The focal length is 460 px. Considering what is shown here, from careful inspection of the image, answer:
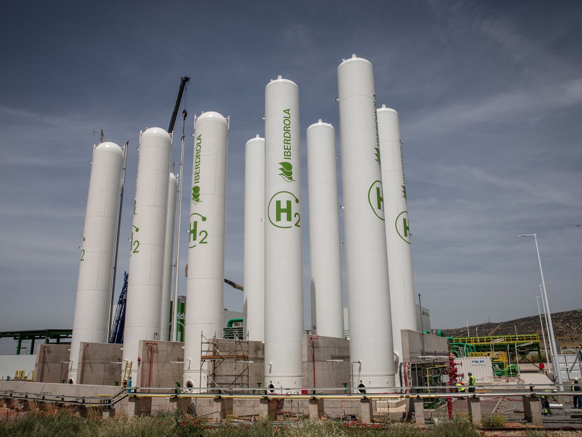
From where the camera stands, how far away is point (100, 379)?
3110 cm

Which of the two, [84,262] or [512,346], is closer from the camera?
[84,262]

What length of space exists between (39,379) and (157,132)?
19345 millimetres

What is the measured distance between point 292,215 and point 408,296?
10.9 meters

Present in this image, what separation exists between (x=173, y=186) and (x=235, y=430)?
3153 cm

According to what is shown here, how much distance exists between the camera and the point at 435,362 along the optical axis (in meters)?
28.6

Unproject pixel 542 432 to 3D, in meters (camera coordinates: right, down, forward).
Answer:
(8.12, 6.89, 14.81)

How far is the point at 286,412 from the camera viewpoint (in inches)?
864

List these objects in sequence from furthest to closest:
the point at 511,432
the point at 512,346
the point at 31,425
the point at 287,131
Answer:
the point at 512,346 > the point at 287,131 > the point at 31,425 > the point at 511,432

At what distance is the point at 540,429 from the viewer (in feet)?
51.3

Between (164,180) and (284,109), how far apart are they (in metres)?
11.0

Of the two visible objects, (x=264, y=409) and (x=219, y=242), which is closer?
(x=264, y=409)

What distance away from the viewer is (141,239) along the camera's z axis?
105 ft

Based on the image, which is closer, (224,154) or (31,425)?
(31,425)

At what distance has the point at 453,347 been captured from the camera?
193ft

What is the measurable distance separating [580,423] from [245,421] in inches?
518

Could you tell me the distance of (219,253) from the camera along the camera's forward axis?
29675 mm

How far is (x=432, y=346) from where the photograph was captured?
28.8 m

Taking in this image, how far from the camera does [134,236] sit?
106ft

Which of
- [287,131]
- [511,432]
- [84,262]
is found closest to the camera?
[511,432]

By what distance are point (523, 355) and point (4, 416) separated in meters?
75.9

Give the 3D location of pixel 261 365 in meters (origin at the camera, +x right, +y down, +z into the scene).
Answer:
(-1.76, 8.69, 27.34)

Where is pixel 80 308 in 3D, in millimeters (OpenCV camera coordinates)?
(-15258, 6478, 33426)
